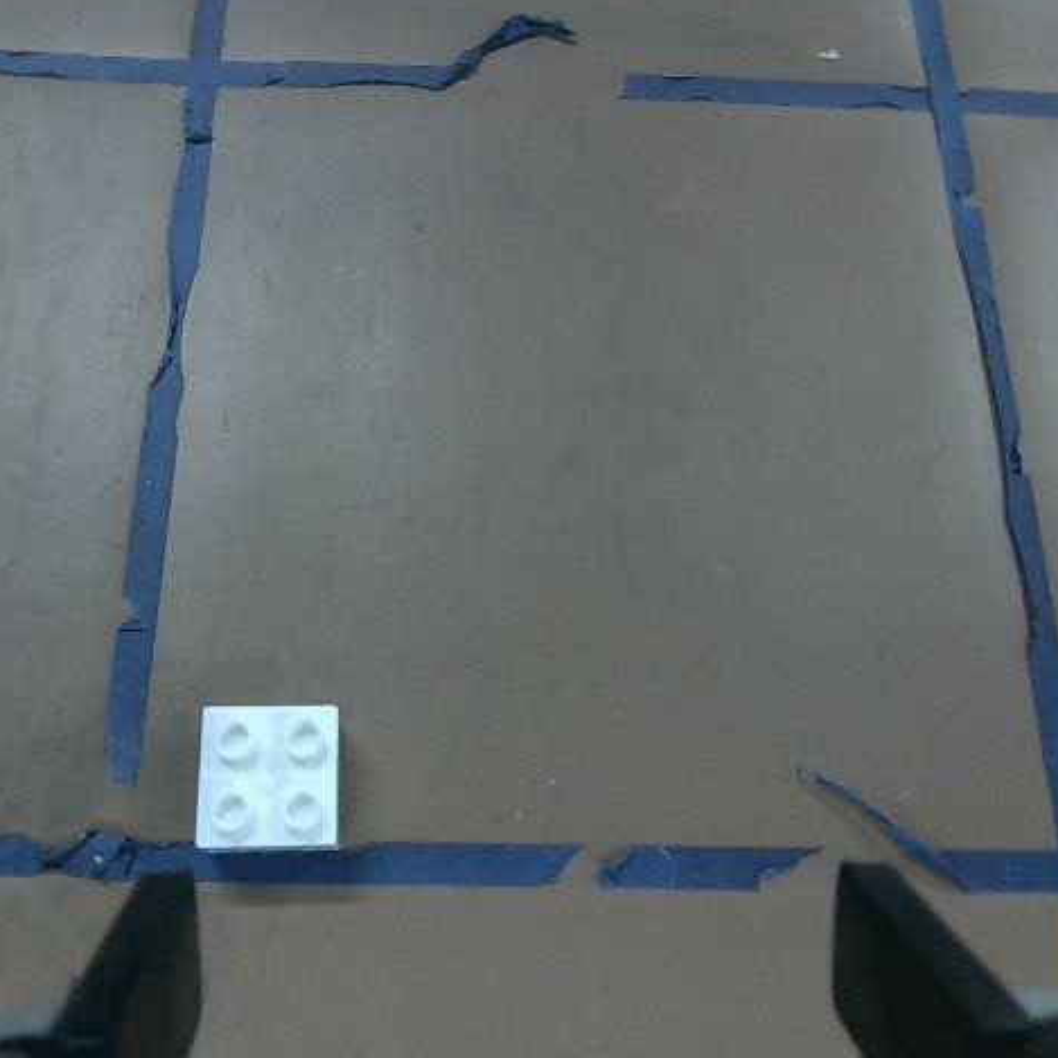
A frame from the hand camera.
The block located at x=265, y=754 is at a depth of 241 millimetres.
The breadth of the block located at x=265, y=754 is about 31 millimetres.
